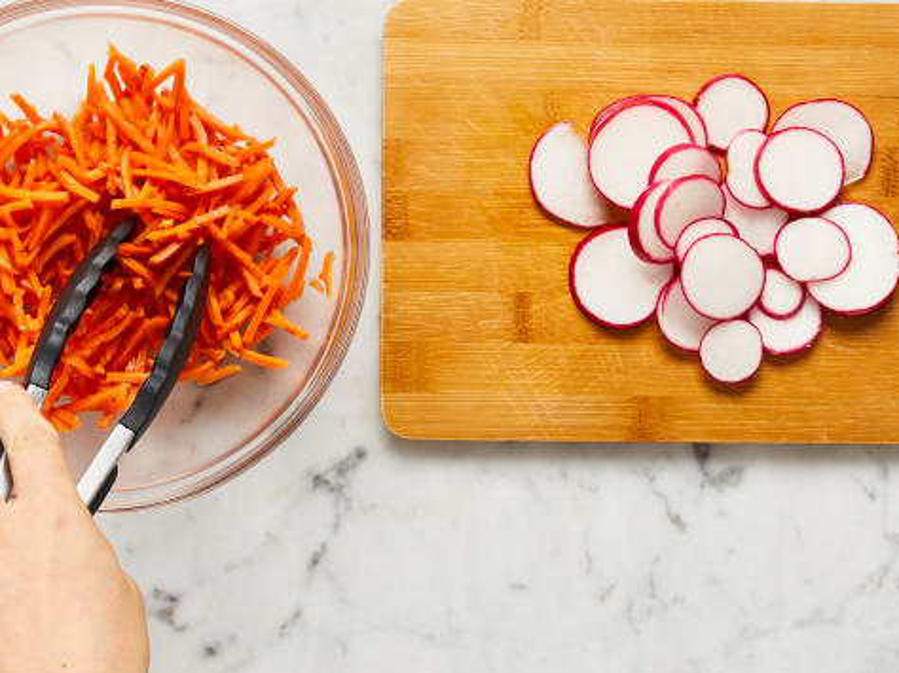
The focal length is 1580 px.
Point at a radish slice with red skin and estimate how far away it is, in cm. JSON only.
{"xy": [615, 279], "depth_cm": 71.5}
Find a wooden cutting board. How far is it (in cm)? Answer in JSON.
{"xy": [638, 385], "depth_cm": 72.4}
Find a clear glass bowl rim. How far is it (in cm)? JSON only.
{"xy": [230, 33], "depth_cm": 68.8}
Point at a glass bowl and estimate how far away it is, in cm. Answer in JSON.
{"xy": [55, 82], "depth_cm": 68.7}
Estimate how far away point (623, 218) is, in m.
0.721
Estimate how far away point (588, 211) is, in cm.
71.7
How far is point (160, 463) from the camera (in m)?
0.689
